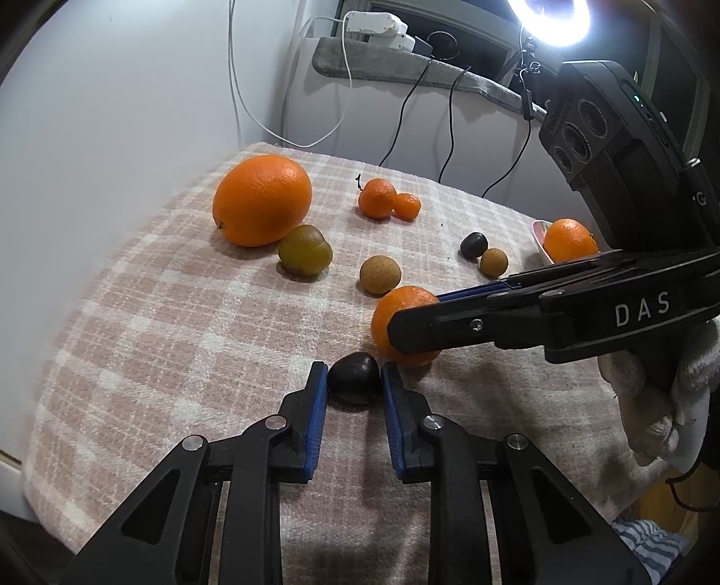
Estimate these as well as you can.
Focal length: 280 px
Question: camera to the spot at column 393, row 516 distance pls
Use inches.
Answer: 3.4 inches.

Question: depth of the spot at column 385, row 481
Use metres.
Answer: 0.098 metres.

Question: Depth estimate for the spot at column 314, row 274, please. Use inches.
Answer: 6.7 inches.

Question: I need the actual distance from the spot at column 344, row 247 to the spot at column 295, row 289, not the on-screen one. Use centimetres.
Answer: 6.0 centimetres.

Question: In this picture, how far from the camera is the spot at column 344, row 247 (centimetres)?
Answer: 20.5 centimetres.

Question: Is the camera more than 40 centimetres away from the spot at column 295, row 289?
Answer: Nope.

